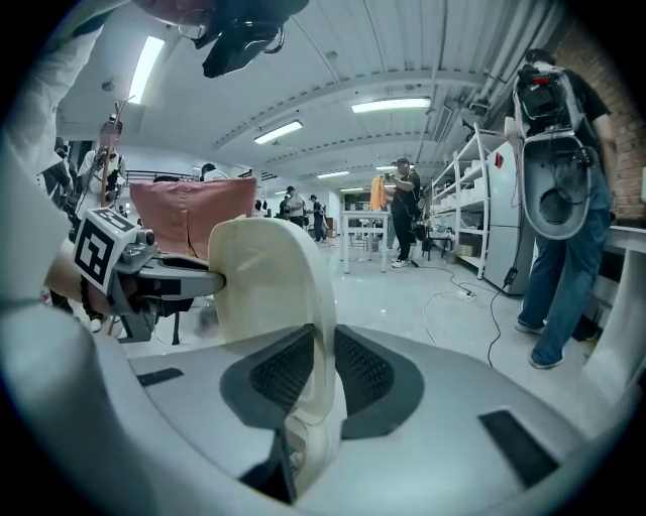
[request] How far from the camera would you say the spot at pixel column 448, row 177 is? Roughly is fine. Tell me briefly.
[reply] Around 9 feet.
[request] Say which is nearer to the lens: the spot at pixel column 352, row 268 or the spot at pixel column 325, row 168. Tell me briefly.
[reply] The spot at pixel column 352, row 268 is in front.
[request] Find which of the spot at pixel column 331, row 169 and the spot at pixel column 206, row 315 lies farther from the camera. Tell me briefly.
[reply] It's the spot at pixel column 331, row 169.
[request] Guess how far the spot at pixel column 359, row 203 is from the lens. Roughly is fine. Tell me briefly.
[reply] Approximately 16 feet.
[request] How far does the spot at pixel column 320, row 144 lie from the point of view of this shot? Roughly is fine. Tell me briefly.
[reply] Maybe 13 feet.
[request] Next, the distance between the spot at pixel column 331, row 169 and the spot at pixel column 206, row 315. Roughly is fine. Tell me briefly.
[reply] That's roughly 17 feet.
